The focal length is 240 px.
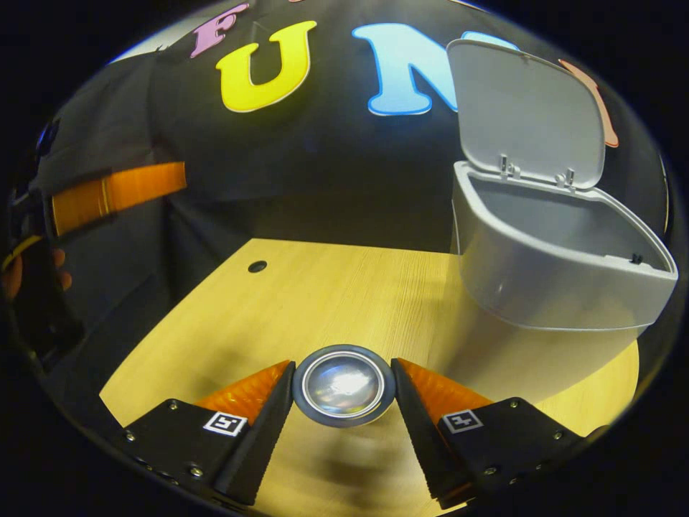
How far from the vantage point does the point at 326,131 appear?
0.402 meters

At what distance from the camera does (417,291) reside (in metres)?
0.422

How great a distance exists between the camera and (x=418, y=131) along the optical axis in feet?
1.141

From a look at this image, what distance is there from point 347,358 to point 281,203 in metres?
0.522

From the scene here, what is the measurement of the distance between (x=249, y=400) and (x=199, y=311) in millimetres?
453

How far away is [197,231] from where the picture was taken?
0.663 m

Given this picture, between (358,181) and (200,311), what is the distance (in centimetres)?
47.7

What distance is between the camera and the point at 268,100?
0.366 m

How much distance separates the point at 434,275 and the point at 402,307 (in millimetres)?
120

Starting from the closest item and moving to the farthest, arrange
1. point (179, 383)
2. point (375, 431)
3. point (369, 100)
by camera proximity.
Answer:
point (375, 431) < point (179, 383) < point (369, 100)

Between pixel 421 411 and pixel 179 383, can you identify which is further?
pixel 179 383

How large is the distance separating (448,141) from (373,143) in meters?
0.144

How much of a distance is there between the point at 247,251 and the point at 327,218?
276mm

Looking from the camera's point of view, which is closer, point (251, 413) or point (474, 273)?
point (251, 413)

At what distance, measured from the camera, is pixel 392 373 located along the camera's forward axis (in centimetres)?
12.0

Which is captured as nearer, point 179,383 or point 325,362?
point 325,362

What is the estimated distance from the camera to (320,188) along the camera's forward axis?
50.0 cm

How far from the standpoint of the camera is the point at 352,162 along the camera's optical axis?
43.5cm

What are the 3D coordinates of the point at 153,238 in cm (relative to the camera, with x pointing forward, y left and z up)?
(60.7, 67.6, 8.7)

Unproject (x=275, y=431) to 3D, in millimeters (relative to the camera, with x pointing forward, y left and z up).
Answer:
(76, 32, -92)

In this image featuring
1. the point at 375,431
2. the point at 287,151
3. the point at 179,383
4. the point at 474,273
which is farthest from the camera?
the point at 287,151

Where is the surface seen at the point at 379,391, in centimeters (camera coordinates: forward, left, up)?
(10.3, -1.9, -8.1)

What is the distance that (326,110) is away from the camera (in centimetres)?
37.1
